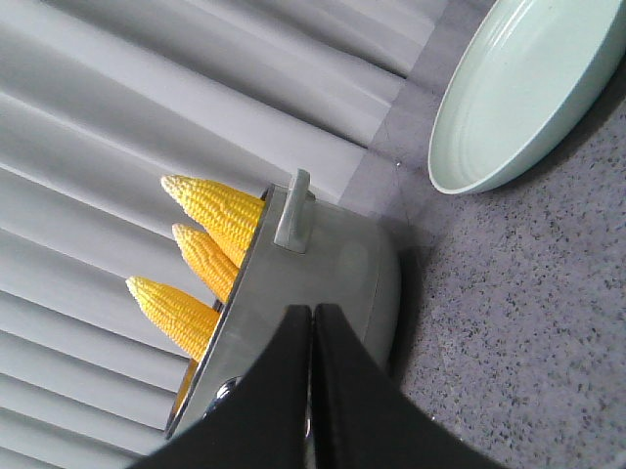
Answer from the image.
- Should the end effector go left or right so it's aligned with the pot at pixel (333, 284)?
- right
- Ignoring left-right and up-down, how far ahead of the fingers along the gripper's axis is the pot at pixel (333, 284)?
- around 20.7 cm
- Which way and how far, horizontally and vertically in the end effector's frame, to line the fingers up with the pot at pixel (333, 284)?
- 1.7 cm to the right, 9.8 cm down
